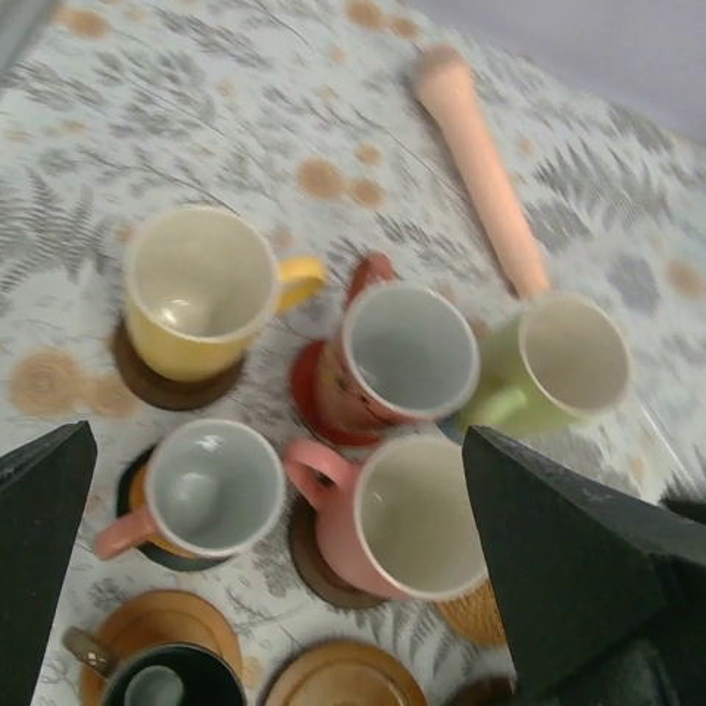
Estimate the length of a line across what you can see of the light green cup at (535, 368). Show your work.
Actual span ≈ 7.3 cm
Endpoints: (517, 315), (557, 428)
Span in pixels = √((557 - 517)² + (428 - 315)²) = 120 px
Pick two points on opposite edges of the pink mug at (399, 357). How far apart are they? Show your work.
Actual span ≈ 8.3 cm
Endpoints: (337, 332), (473, 388)
Span in pixels = √((473 - 337)² + (388 - 332)²) = 147 px
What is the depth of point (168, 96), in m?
0.500
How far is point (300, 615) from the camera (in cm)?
39.1
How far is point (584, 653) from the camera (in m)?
0.090
